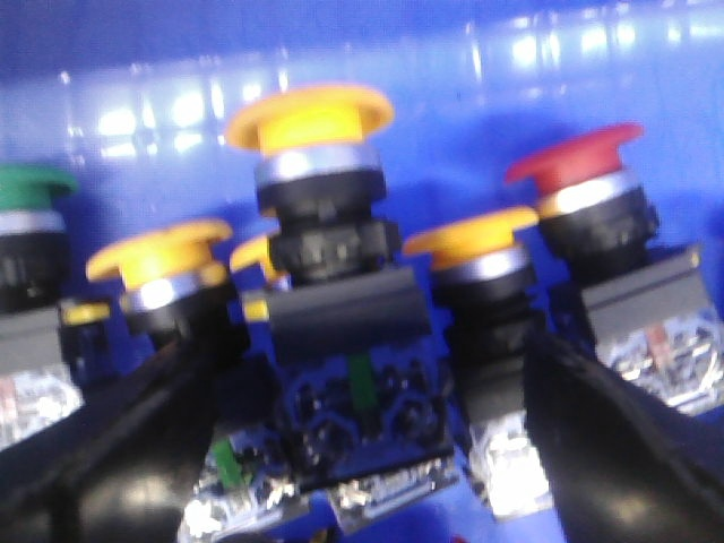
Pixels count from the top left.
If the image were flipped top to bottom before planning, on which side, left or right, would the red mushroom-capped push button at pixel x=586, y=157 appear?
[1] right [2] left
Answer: 1
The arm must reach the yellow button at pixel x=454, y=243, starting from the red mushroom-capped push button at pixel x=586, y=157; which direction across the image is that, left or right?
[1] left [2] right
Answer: 1
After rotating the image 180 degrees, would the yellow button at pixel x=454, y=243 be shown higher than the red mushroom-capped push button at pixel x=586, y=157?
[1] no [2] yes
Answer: 2
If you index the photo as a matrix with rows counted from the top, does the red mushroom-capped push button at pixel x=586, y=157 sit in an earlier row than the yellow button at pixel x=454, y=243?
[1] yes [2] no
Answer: 1
